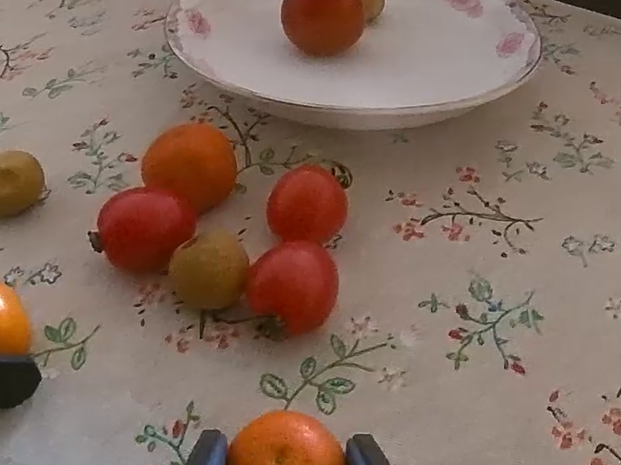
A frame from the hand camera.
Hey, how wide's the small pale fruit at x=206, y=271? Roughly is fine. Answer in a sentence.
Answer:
The real-world width of the small pale fruit at x=206, y=271 is close to 1 in.
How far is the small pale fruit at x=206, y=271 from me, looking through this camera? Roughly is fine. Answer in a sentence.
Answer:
The picture puts the small pale fruit at x=206, y=271 at a depth of 8 in.
